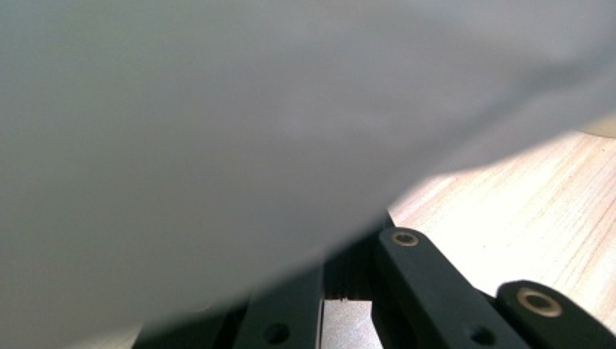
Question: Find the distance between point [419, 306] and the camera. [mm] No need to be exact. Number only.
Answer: 52

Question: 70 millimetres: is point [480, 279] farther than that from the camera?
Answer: yes

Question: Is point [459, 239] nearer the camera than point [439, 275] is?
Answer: no

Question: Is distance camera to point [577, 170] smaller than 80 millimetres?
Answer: no

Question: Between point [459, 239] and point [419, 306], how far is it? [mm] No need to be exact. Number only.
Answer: 81

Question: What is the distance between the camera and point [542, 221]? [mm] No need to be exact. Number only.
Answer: 146

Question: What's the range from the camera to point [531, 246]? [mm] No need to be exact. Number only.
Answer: 137

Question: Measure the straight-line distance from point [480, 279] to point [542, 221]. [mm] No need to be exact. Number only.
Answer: 67

